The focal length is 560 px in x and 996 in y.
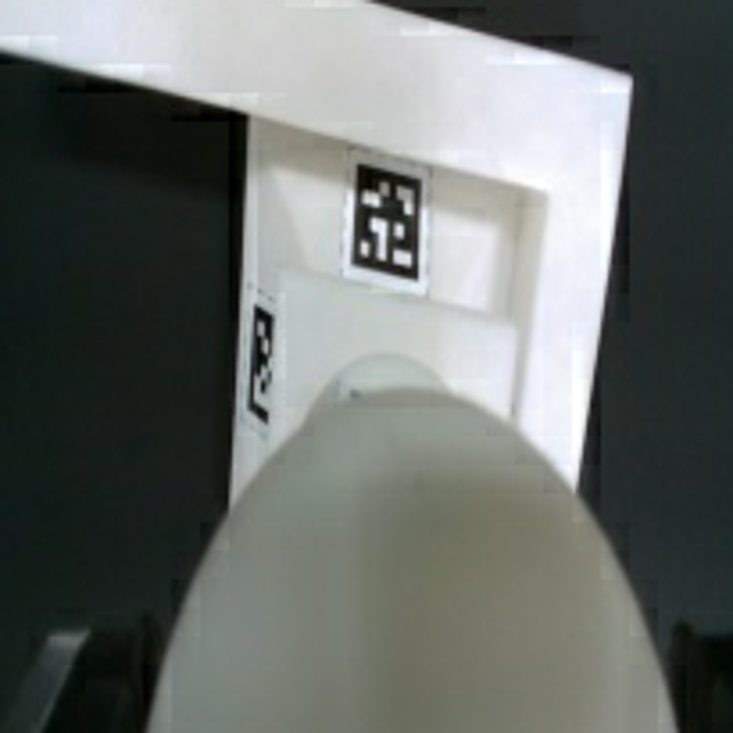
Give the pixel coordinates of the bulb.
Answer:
[420, 570]

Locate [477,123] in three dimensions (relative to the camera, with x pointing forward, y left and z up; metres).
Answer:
(0.157, -0.031, 0.038)

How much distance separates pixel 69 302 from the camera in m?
0.19

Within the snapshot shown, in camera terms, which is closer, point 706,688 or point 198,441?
point 706,688

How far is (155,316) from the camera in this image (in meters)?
0.19

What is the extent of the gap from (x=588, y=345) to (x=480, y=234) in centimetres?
3.8

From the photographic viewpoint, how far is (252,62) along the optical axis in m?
0.15

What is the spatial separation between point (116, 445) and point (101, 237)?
4.0cm

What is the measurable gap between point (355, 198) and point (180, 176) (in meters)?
0.06

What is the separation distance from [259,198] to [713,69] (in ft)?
0.50

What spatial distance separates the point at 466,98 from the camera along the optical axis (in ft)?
0.51

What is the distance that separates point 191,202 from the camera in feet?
0.61

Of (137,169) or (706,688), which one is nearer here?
(706,688)

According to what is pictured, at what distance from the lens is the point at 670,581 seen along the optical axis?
215 mm

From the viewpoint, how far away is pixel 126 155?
18.1cm

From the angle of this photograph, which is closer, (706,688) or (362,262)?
(706,688)

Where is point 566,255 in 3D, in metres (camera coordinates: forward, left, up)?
(0.163, -0.058, 0.018)

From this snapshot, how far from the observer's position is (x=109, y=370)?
7.54 inches
